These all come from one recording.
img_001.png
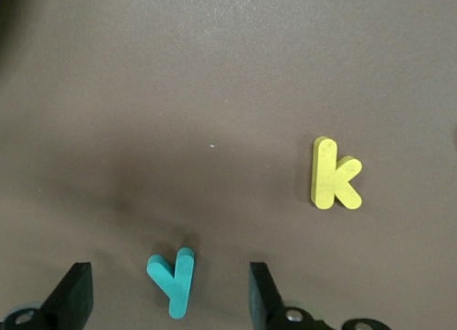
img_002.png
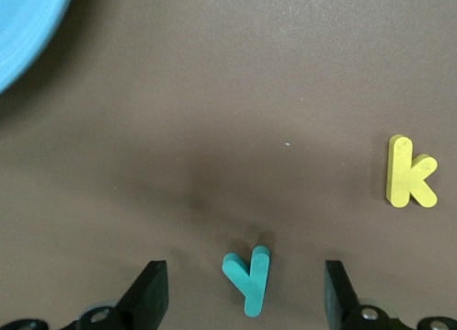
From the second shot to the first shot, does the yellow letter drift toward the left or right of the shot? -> left
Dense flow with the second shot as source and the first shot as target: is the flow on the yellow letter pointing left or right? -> left
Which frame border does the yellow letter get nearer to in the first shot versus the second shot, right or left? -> left
